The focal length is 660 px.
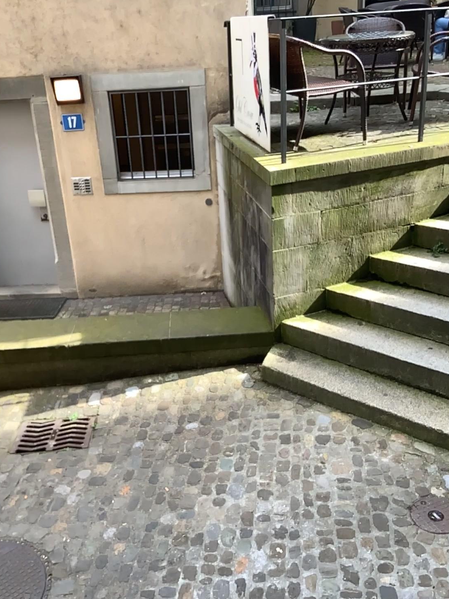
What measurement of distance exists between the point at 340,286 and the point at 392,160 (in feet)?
3.20

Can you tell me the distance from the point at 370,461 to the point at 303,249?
1.61 m

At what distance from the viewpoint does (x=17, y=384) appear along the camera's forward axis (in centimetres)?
488

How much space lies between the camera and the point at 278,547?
3.25m

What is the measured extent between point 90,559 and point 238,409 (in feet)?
4.91

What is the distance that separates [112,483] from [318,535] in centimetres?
125

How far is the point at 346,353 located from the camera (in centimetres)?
454

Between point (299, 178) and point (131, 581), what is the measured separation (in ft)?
9.10

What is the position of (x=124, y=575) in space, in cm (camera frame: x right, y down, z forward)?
(-48, 134, 318)

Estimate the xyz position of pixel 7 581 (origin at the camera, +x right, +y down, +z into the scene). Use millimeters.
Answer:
(-1056, 1375, 3180)

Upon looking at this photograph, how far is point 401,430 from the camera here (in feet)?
13.1

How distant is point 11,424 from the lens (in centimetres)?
448

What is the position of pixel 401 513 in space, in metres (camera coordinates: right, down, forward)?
(0.90, 1.09, 3.39)

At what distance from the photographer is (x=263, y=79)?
4815mm

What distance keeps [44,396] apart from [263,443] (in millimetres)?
1726

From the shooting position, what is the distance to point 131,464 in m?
4.00

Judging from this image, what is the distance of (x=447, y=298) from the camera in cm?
457

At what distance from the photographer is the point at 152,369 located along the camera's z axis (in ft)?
16.1
